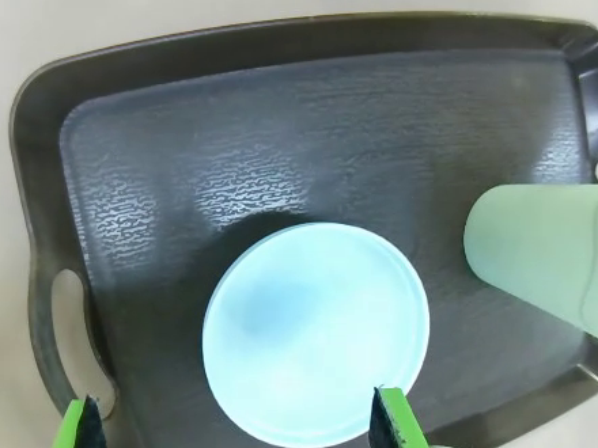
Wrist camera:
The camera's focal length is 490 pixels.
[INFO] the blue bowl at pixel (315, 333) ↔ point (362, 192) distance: 9.4 centimetres
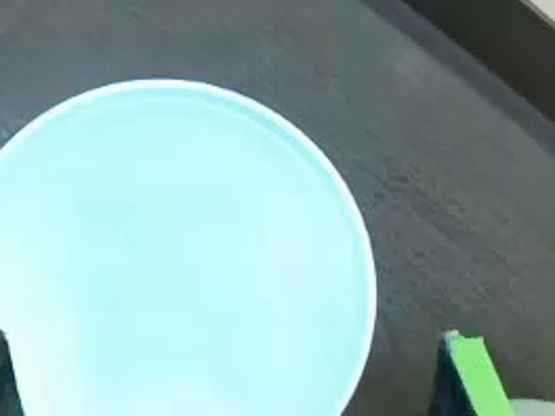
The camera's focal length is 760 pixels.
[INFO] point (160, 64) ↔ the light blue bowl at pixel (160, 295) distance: 9.3 centimetres
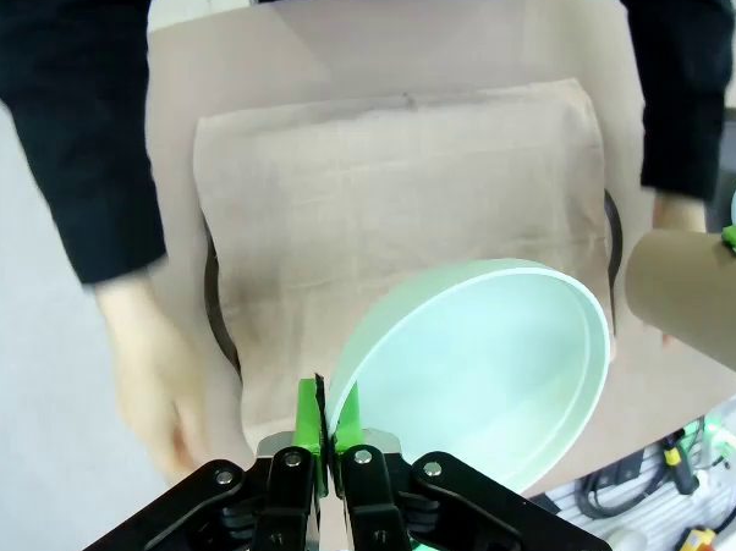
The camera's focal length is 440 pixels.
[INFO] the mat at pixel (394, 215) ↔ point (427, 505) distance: 34.1 centimetres
